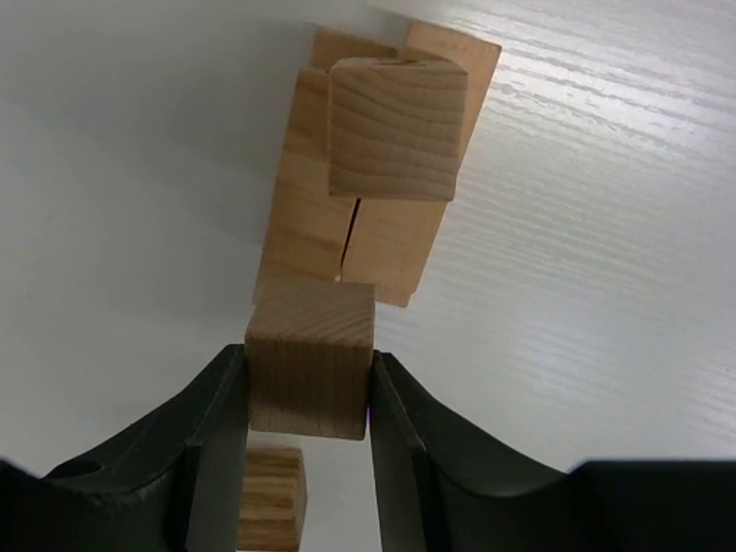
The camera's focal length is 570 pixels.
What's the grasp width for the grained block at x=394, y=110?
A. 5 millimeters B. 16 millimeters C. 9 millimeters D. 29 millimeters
D
